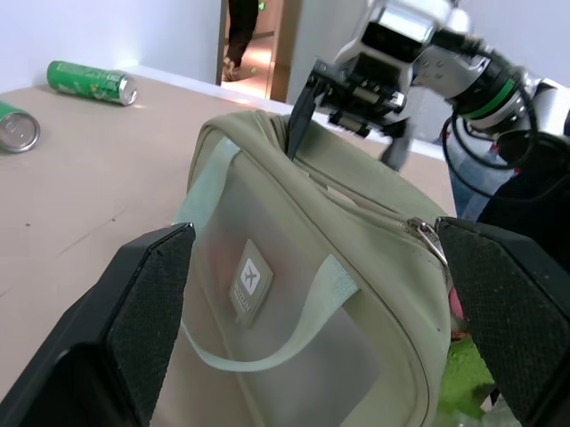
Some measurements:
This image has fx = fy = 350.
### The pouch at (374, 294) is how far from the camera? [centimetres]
about 14.8 centimetres

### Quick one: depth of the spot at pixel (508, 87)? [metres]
about 0.319 metres

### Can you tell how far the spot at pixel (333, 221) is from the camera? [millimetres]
about 171 millimetres

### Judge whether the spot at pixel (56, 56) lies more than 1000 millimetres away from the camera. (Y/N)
N

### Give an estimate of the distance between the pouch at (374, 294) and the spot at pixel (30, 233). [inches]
about 12.9 inches

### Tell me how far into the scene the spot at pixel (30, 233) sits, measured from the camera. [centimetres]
about 32.4 centimetres

